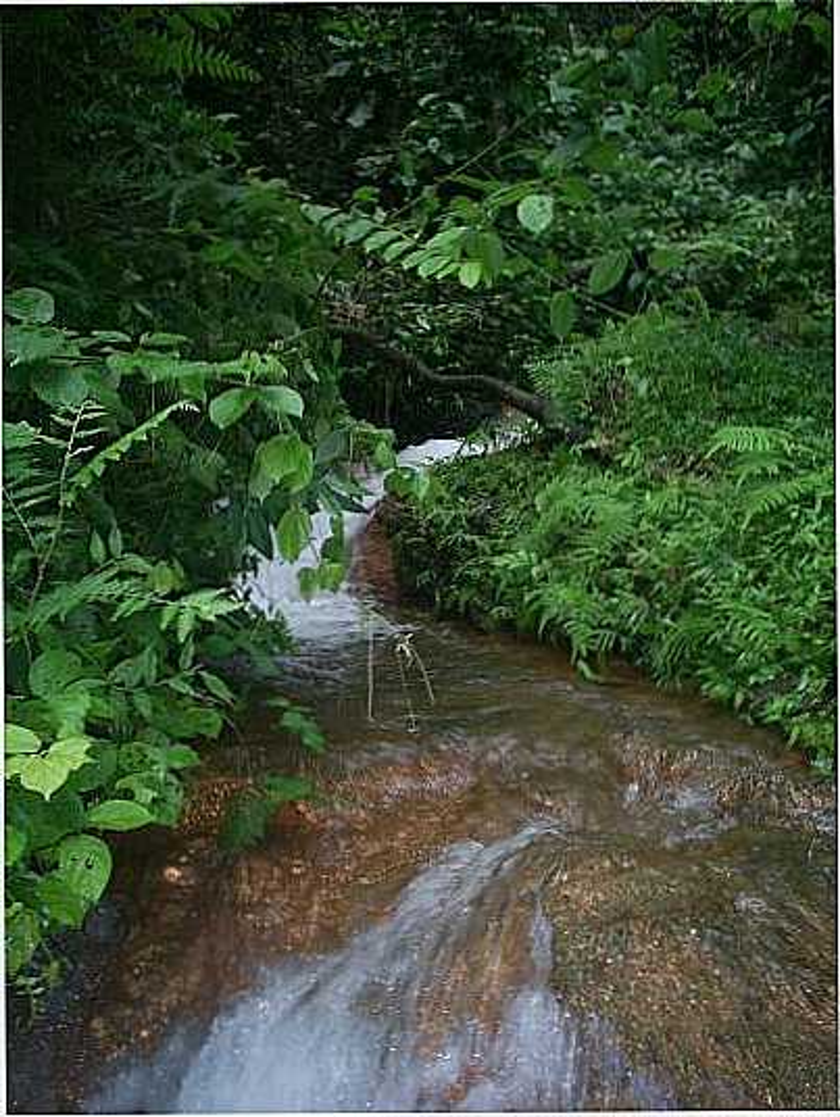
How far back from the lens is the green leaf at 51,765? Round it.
Around 3.0 metres.
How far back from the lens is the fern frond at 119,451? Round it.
Around 3.3 metres.
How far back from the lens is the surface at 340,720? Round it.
Around 4.9 metres.
